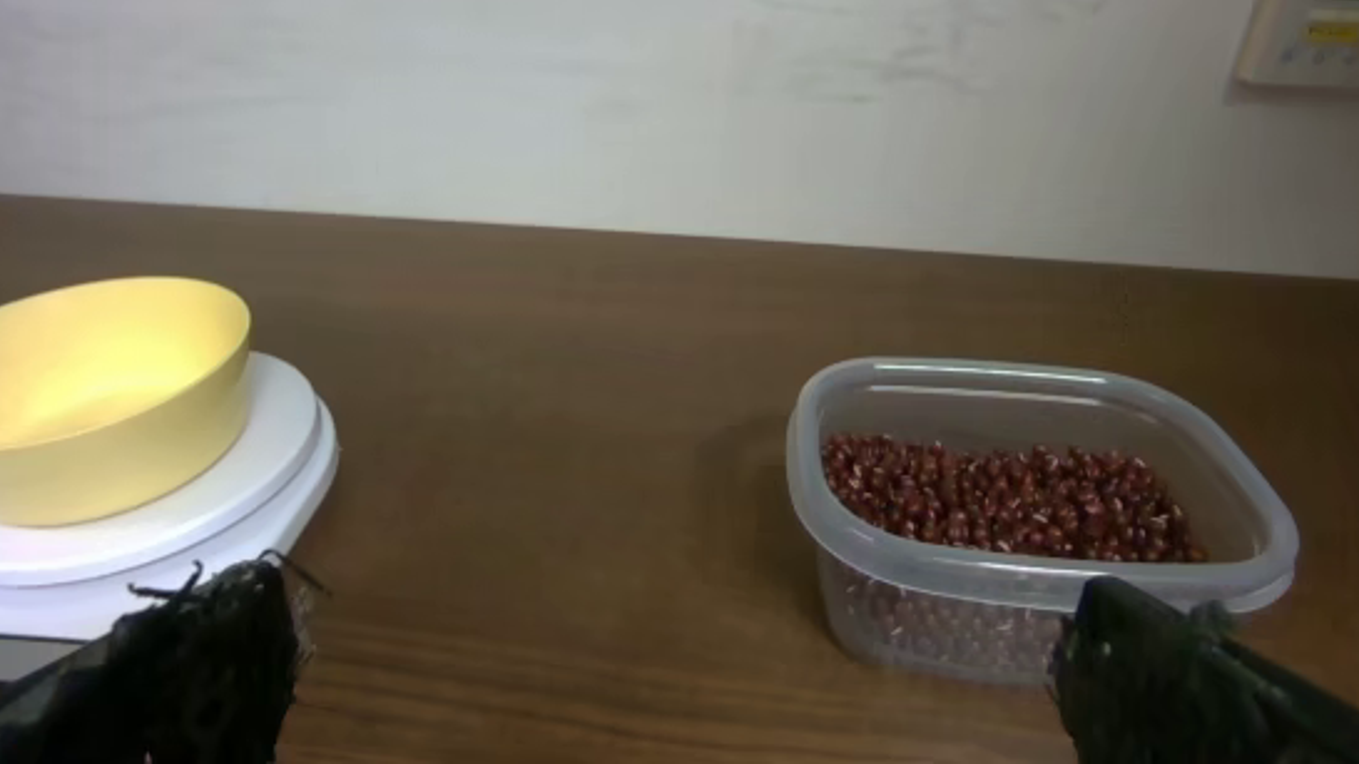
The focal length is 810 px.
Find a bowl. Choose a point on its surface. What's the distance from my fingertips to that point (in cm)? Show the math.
Where the fingertips would meet: at (685, 612), depth ≈ 9.5 cm
Bowl: at (947, 610), depth ≈ 25.6 cm
Ahead = object depth - fingertip depth = 25.6 - 9.5 = 16.1 cm
Right of the fingertips ≈ 8.3 cm
Down from the fingertips ≈ 5.9 cm
Distance = √(ahead² + right² + down²) = √(16.1² + 8.3² + 5.9²) = 19.1 cm
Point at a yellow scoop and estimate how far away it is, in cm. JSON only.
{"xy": [73, 399], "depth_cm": 34.0}
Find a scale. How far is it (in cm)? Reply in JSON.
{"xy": [11, 591], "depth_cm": 27.6}
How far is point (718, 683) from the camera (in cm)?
28.3
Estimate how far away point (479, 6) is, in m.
0.56
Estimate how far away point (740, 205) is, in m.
0.62
